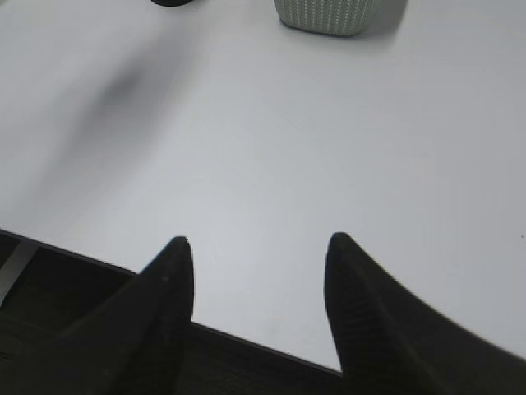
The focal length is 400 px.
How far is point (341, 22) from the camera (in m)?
0.499
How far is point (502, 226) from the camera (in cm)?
36.7
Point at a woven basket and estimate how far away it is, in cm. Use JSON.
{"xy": [327, 16], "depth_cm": 49.6}
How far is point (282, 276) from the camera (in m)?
0.347
